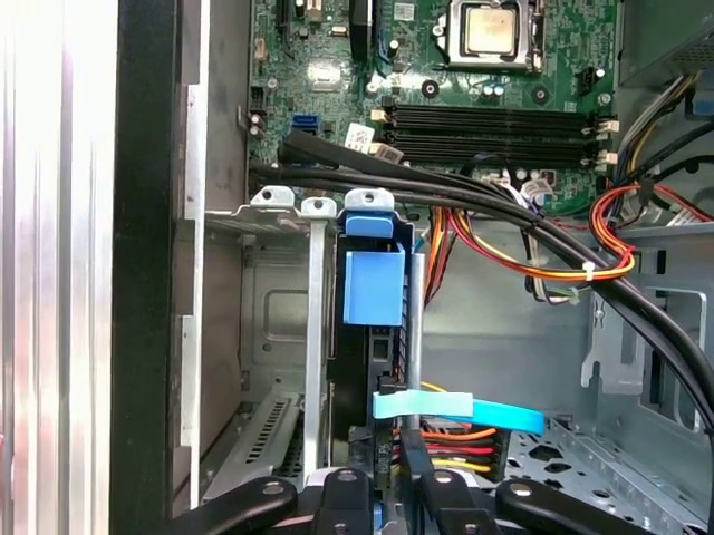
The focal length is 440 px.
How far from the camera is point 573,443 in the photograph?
0.921 feet

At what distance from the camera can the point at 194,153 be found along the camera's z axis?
14.5 centimetres

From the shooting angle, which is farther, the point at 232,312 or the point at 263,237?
the point at 263,237

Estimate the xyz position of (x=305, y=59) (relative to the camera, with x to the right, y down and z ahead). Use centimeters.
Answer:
(-3.5, -14.3, 29.4)

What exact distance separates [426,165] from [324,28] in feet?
0.378

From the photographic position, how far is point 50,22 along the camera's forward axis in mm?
307

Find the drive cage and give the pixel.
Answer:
(300, 211)

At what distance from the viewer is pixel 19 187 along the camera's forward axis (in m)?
0.311

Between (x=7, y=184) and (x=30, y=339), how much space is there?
11.2 cm

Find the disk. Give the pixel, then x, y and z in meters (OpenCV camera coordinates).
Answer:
(373,288), at (0.006, 0.005, 0.157)

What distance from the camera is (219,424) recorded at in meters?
0.244

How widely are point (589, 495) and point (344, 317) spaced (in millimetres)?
170

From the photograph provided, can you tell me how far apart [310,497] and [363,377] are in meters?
0.059

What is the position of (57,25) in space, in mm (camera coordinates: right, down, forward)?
(-211, -174, 307)

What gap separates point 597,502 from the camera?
215 millimetres

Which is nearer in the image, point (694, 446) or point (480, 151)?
point (694, 446)

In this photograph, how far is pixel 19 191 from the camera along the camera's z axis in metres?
0.311

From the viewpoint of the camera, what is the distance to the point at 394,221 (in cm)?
16.1

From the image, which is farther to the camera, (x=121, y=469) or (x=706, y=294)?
(x=706, y=294)
